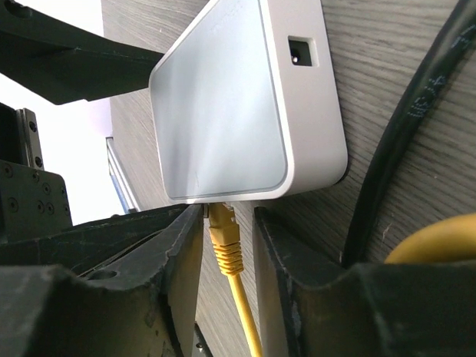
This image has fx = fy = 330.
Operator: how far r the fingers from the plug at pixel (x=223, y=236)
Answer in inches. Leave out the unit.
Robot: 0.5
